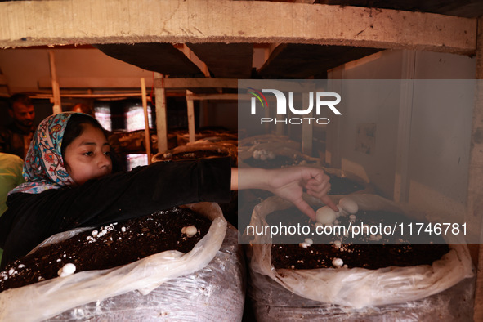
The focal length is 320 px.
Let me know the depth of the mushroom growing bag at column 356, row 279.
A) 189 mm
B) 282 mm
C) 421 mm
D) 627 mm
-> D
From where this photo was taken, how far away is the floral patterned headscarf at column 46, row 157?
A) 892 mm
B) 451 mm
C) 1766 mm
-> A
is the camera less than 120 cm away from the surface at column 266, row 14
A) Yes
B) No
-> A
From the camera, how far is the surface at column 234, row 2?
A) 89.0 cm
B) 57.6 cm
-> B
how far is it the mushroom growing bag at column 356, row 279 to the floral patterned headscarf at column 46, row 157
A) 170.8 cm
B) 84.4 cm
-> B
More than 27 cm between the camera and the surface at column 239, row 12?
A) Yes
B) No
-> A
